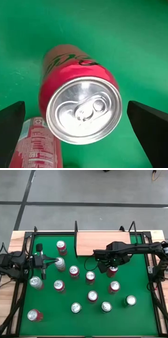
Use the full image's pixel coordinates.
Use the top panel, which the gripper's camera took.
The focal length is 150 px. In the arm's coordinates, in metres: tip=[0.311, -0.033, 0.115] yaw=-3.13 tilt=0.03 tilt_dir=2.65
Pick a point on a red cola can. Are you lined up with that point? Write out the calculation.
Red cola can: pixel (83, 109)
Spot straight below the gripper: (79, 109)
Offset right in the picture ≈ 0.002 m
Offset up in the picture ≈ 0.002 m
Picture right, in the arm's axes = (cos(yaw), sin(yaw)) = (cos(-3.13), sin(-3.13)) = (-1.000, -0.012)
Picture up, in the arm's axes = (-sin(yaw), cos(yaw)) = (0.012, -1.000)
Move = offset right × picture right + offset up × picture up = 0.002 × (-1.000, -0.012) + 0.002 × (0.012, -1.000) = (-0.002, -0.002) m
Goal = tip + move = (0.311, -0.033) + (-0.002, -0.002) = (0.309, -0.035) m
Distance to move = √((-0.002)² + (-0.002)²) = 0.003 m
Lined up (within 0.02 m)? 0.003 < 0.02, so yes
